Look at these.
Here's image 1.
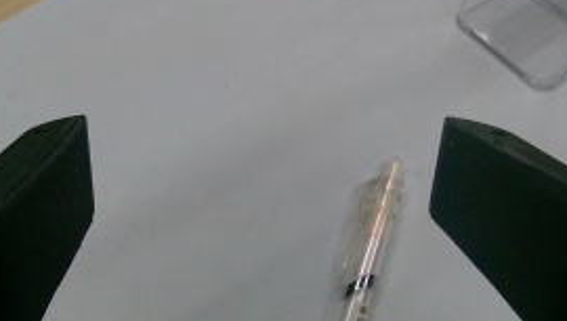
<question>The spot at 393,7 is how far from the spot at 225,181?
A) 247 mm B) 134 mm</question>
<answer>B) 134 mm</answer>
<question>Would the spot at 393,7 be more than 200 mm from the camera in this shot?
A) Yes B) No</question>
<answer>A) Yes</answer>
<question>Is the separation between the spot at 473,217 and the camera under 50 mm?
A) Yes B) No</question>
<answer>B) No</answer>
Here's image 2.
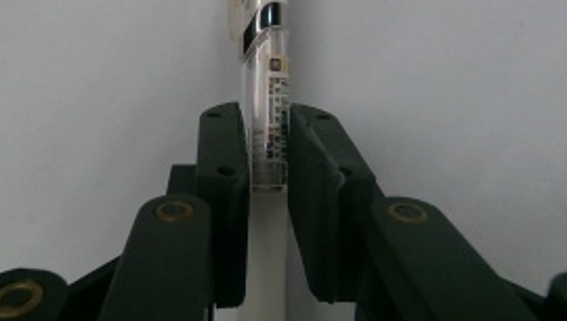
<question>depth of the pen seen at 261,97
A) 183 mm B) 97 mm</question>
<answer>B) 97 mm</answer>
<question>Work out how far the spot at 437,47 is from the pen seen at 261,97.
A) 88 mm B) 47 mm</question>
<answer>B) 47 mm</answer>
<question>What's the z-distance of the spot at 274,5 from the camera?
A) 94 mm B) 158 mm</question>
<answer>A) 94 mm</answer>
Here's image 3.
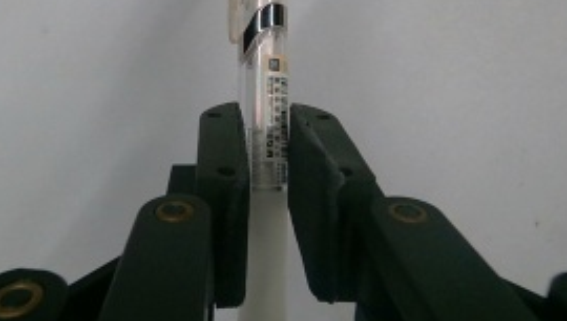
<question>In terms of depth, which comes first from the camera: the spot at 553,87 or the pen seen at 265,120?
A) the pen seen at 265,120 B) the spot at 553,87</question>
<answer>A) the pen seen at 265,120</answer>
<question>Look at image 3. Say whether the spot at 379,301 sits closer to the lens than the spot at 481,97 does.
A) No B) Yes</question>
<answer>B) Yes</answer>
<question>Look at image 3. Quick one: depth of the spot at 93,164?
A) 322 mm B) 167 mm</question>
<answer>B) 167 mm</answer>
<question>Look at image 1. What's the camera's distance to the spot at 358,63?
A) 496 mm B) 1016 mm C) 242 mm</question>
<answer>C) 242 mm</answer>
